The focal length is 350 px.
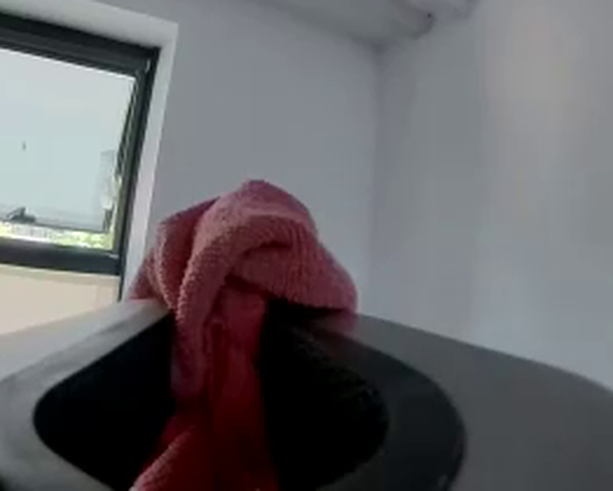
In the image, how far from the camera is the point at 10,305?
45.60 inches

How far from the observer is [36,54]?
3.066 feet

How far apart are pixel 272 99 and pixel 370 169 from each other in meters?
0.62

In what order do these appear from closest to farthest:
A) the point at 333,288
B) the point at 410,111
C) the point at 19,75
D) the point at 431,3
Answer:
the point at 333,288 < the point at 19,75 < the point at 431,3 < the point at 410,111

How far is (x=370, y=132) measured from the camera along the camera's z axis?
1.64 metres

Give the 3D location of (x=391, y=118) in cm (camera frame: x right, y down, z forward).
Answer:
(41.1, -56.2, 158.2)

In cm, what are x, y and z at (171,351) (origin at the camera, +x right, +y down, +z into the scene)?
(-3.5, 3.1, 9.5)

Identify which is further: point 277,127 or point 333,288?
point 277,127

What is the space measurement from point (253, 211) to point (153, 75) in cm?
138.8

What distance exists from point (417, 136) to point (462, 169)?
0.26 m

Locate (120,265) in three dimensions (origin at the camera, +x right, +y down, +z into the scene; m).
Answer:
(-0.715, 0.111, 1.297)

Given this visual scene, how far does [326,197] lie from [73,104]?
112.0 cm

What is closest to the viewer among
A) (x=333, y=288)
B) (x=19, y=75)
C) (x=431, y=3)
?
(x=333, y=288)

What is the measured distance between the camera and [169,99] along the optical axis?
100.8cm

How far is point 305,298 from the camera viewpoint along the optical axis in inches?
3.75

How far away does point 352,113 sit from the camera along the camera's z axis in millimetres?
1543

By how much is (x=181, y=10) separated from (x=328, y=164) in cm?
86.3

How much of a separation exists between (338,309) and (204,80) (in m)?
1.18

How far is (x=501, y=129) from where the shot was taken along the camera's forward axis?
1.18 meters

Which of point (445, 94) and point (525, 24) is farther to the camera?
point (445, 94)

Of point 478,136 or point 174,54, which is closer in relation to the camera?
point 174,54

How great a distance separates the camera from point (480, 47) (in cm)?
119.4

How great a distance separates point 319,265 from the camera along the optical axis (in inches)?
3.68
